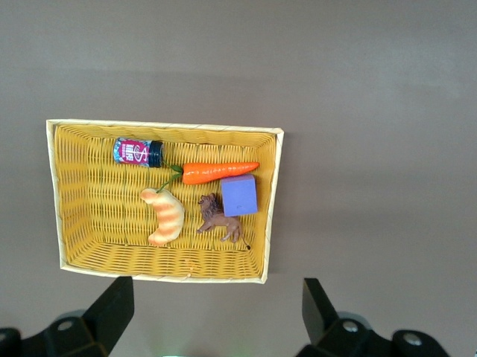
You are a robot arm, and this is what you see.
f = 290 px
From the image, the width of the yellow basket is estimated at 379 mm.
